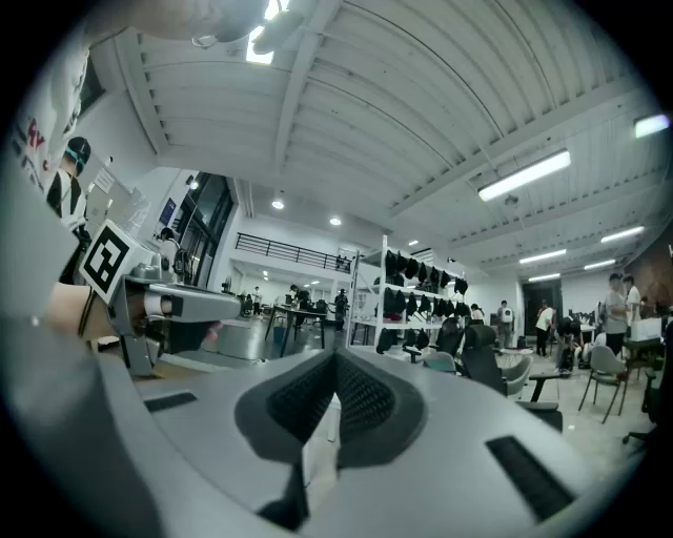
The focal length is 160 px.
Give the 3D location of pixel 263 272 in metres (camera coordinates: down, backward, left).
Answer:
(0.124, -5.710, 2.924)

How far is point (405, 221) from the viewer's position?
9.805 feet

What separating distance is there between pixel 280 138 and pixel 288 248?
190.36 inches

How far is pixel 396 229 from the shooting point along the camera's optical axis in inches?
117.92

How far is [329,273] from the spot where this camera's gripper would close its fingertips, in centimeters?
620.9

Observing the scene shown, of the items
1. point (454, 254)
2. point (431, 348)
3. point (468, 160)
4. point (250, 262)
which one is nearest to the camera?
point (468, 160)

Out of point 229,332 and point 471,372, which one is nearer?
point 471,372

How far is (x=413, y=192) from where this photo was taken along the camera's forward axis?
2.188 meters

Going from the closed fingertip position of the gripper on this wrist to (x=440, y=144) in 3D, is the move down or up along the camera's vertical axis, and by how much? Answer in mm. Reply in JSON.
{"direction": "up", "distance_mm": 1496}

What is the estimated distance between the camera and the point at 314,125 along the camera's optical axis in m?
1.379

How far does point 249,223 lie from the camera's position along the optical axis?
5.706 m

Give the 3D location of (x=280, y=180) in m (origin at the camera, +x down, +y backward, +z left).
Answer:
(-1.225, -1.916, 0.811)

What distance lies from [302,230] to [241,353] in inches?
208.24

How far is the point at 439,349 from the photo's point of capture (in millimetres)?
1397

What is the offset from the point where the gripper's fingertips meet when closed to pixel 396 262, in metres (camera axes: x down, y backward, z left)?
(-0.134, -1.573, -0.642)

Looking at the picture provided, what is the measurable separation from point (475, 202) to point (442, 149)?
1.274 metres

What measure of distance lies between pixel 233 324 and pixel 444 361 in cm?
425.8

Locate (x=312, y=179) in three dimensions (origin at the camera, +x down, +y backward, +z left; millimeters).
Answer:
(-1329, -2112, 391)

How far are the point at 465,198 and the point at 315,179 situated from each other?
7.847 feet

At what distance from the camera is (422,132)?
4.194 feet

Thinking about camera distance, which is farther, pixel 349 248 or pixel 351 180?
pixel 349 248

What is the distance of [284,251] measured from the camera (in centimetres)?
591.9

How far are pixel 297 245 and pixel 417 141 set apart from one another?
17.902ft

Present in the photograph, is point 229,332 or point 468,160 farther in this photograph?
point 229,332

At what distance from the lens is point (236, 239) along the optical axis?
5.595 metres

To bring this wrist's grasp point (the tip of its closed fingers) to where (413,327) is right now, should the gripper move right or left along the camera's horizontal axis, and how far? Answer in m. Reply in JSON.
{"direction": "right", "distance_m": 0.891}

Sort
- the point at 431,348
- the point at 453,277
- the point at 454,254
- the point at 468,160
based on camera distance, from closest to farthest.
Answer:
the point at 468,160 → the point at 431,348 → the point at 453,277 → the point at 454,254
